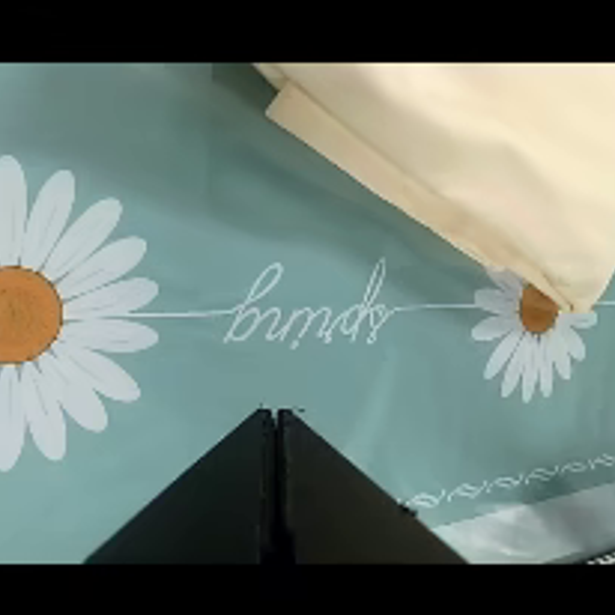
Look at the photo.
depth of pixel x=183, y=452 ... 32.1 centimeters
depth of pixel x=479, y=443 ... 43.2 centimeters
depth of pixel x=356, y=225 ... 35.6 centimeters
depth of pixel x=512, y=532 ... 46.4 centimeters
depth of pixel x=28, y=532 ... 28.7 centimeters
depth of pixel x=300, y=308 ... 34.6 centimeters
